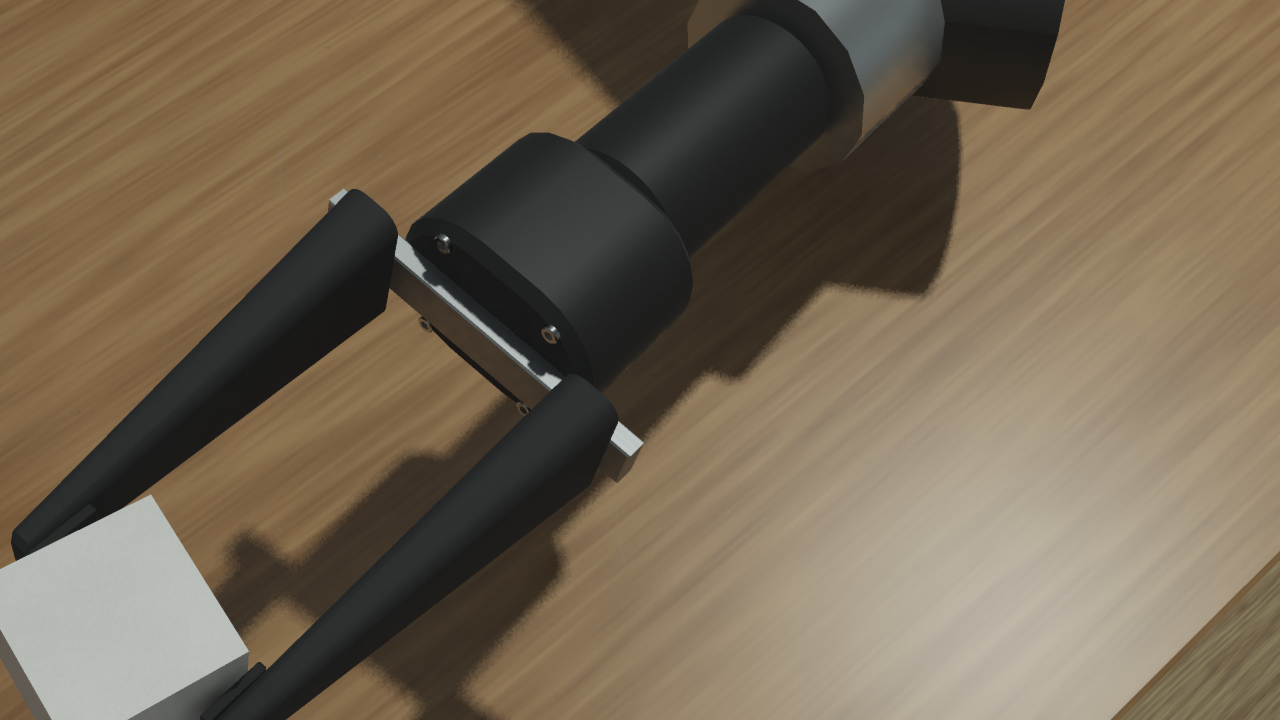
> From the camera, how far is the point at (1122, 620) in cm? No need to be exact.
48
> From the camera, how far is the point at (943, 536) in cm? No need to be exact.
49
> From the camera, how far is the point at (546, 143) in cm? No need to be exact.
40
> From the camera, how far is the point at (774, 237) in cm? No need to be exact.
54
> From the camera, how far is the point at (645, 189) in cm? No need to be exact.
40
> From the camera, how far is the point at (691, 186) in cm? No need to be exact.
41
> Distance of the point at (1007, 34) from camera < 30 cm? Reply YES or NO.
NO
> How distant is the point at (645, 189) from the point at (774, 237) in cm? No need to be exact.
15
